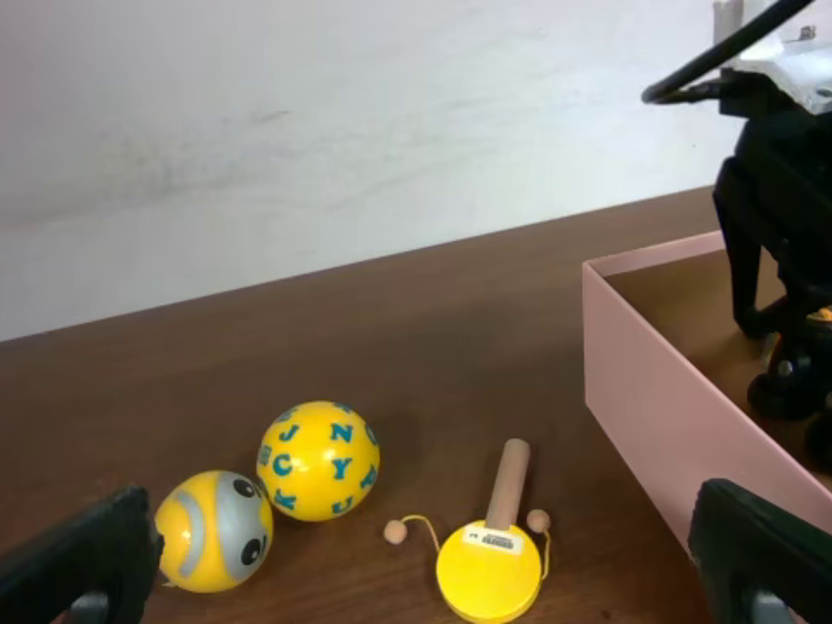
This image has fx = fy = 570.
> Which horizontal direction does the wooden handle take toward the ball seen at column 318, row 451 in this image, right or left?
left
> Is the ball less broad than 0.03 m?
no
